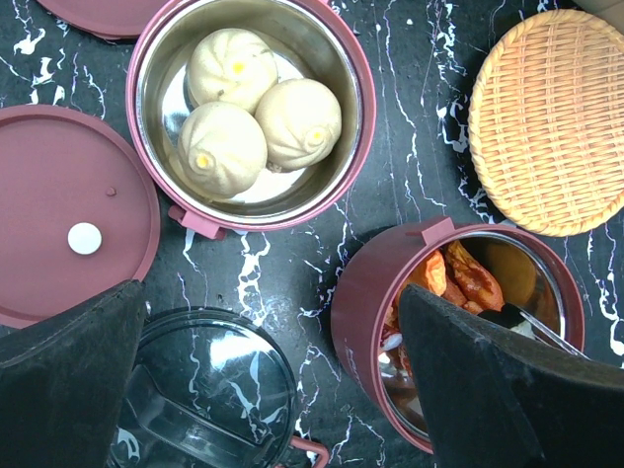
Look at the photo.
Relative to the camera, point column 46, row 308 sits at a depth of 27.1 centimetres.
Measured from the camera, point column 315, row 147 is 27.2 centimetres away.
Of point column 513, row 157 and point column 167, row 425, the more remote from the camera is point column 513, row 157.
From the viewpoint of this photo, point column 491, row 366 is 9.0 centimetres away.
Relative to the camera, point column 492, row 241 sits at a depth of 29.1 centimetres.
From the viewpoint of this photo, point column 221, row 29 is 26.4 centimetres away.
